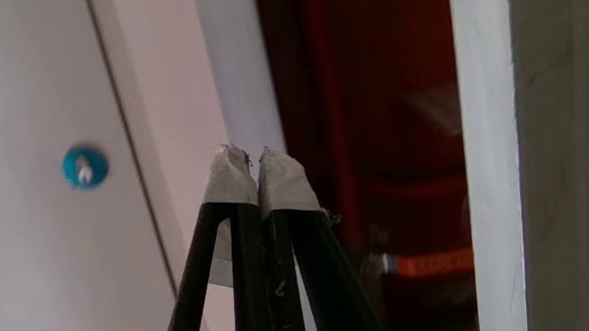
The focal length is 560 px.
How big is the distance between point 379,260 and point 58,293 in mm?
377

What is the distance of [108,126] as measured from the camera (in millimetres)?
575

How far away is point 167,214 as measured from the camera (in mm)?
607

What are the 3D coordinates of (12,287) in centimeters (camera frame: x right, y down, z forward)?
(-33.1, 14.4, 61.5)

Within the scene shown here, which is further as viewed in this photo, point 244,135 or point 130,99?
point 130,99

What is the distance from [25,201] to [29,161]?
4.8 cm

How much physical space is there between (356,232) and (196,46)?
0.745 ft

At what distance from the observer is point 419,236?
0.525m

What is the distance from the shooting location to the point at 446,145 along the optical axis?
1.834 feet

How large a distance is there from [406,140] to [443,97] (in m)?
0.050

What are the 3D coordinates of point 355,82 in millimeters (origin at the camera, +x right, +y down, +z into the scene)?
(52, -74, 524)

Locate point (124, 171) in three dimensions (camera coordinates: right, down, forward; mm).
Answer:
(-185, 6, 593)

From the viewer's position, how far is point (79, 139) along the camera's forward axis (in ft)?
1.890

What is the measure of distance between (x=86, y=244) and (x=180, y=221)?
0.120m

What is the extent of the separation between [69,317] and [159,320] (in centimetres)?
10.9

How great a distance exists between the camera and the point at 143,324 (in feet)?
2.128

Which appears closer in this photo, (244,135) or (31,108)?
(244,135)

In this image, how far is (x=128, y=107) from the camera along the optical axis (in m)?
0.567

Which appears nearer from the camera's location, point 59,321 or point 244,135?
point 244,135

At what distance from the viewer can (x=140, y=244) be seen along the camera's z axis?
0.620 metres

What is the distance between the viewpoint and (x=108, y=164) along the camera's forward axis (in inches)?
23.13
